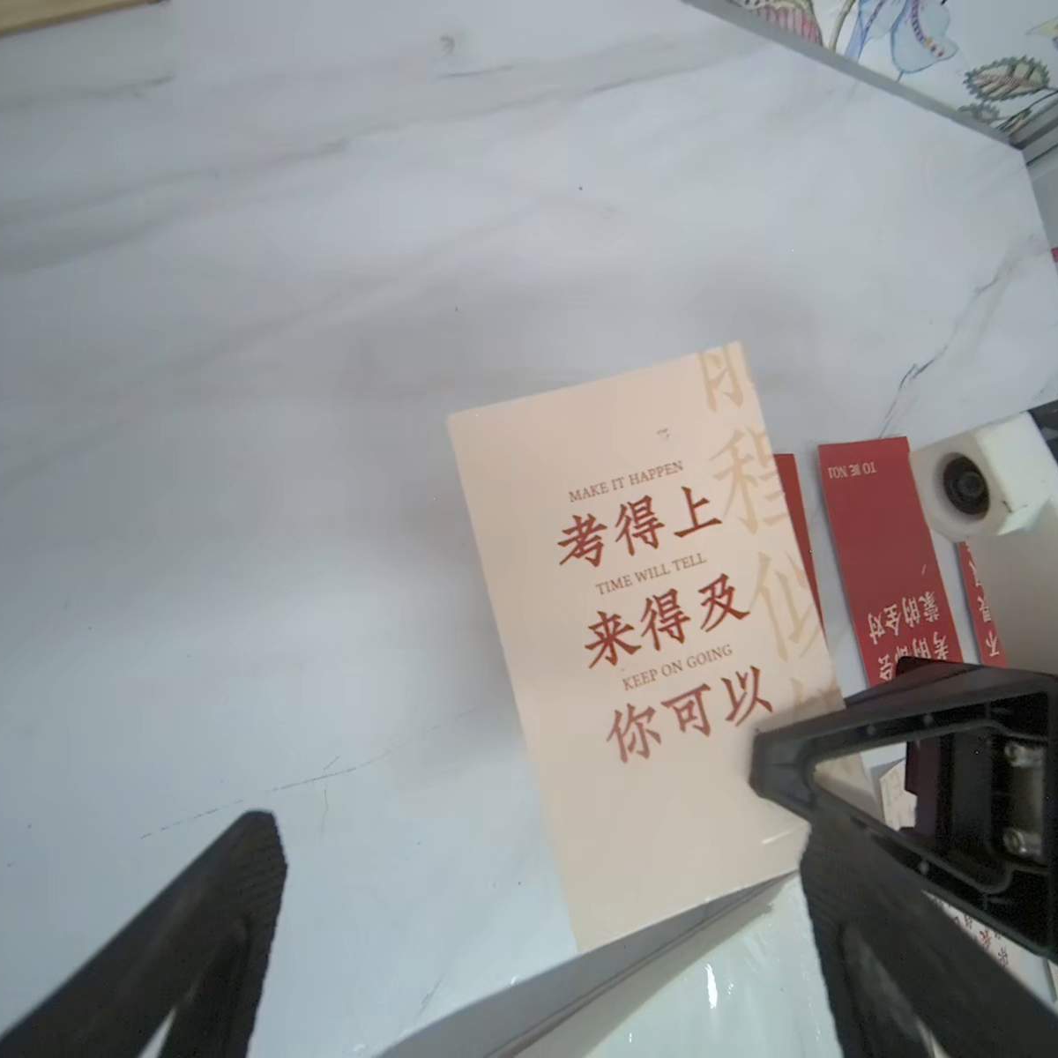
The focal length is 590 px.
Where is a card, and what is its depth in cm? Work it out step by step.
Location: (647, 582)
Edges: (512, 683), (814, 608)
Apparent size = sqrt((814 - 512)^2 + (683 - 608)^2) = 311 px
True size ≈ 9.0 cm
Depth = focal length * true size / apparent size = 590 * 9.0 / 311 = 17.1 cm
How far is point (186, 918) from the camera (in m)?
0.072
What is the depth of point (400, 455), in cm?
21.5
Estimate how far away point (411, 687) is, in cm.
20.2
